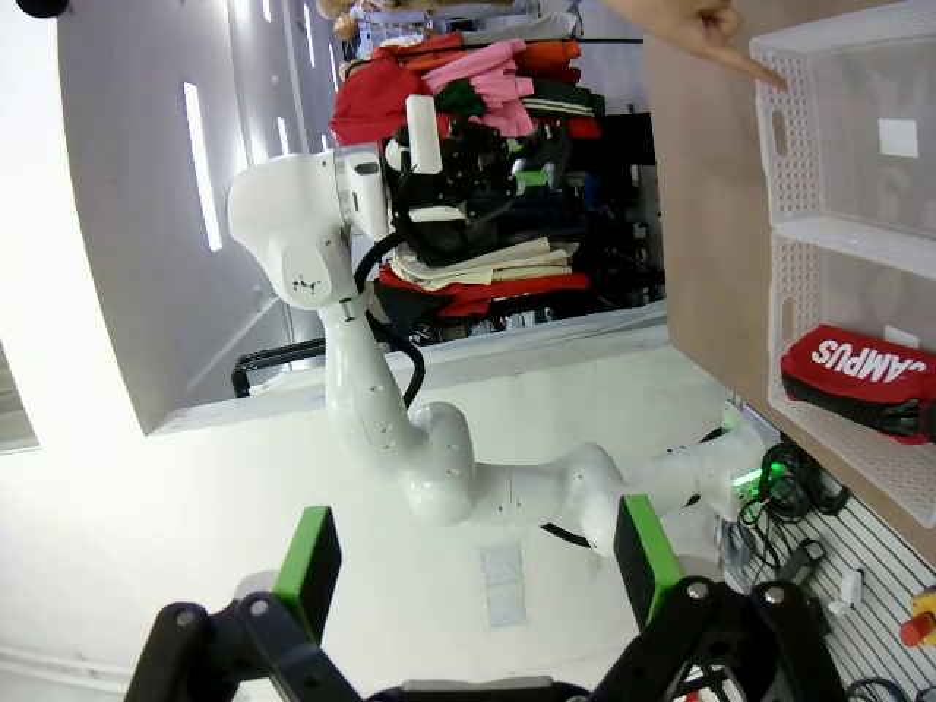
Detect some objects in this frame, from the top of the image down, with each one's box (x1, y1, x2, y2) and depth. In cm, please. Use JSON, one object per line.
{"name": "white plastic basket", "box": [752, 0, 936, 526], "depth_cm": 42.6}
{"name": "pink cloth", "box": [423, 39, 534, 137], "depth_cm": 160.5}
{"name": "red cloth", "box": [329, 58, 449, 146], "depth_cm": 163.7}
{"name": "beige folded cloth", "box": [392, 237, 578, 291], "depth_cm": 199.0}
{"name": "red cloth", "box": [380, 265, 591, 317], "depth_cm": 214.7}
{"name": "red cloth", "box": [781, 325, 936, 410], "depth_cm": 47.7}

